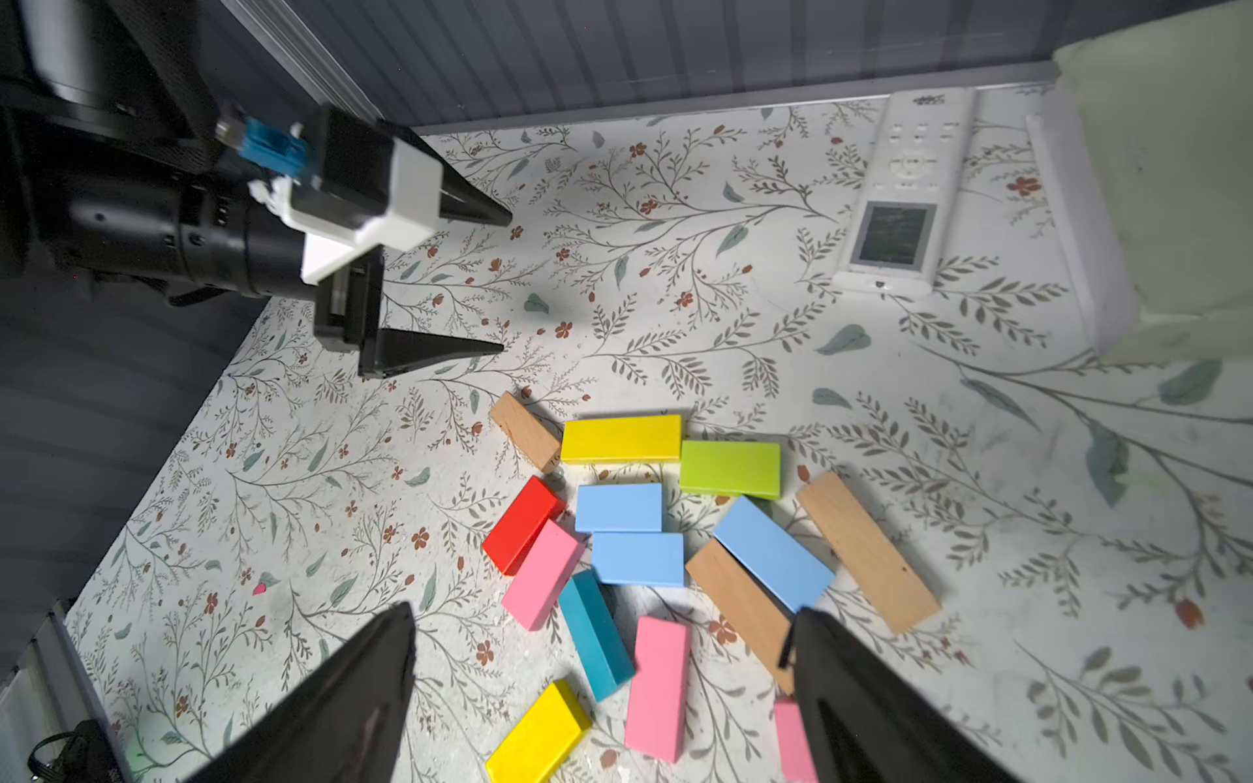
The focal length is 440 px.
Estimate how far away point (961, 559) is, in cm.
22.3
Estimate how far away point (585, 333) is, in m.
0.376
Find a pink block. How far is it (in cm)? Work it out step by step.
Position in the image: (663, 640)
Opposite edges: (631, 686), (685, 693)
Span in pixels = sqrt((685 - 631)^2 + (693 - 686)^2) = 54 px
True span: about 3.0 cm
Distance from the camera = focal length * true span / span in pixels = 440 * 3.0 / 54 = 24.4 cm
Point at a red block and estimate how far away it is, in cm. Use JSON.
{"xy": [537, 507], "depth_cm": 31.3}
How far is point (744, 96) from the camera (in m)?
0.414
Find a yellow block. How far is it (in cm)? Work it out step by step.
Position in the image: (646, 438)
Opposite edges: (563, 440), (681, 438)
Span in pixels = sqrt((681 - 563)^2 + (440 - 438)^2) = 118 px
True span: about 8.8 cm
Distance from the camera = focal length * true span / span in pixels = 440 * 8.8 / 118 = 32.8 cm
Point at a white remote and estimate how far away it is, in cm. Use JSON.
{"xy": [894, 240], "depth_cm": 28.3}
